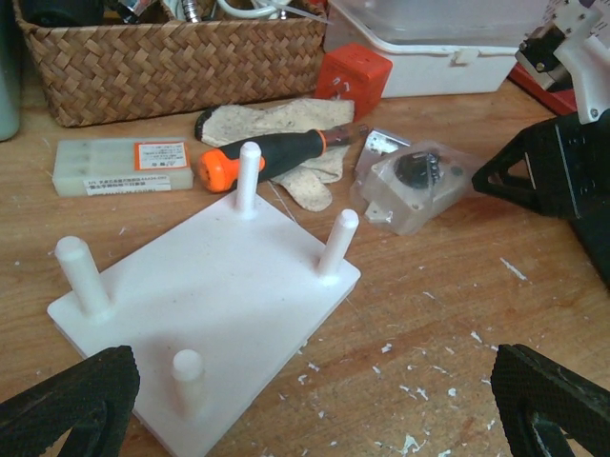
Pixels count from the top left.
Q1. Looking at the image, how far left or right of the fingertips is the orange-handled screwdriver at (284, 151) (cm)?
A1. left by 2.6cm

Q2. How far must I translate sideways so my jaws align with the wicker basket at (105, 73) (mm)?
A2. left by 171mm

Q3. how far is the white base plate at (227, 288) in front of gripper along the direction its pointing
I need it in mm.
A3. 128mm

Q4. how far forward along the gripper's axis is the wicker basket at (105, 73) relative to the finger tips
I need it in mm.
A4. 251mm

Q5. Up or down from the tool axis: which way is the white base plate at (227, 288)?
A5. down

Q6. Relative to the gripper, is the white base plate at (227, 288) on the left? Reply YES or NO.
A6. YES

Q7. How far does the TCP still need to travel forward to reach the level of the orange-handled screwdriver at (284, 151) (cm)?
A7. 23.7cm

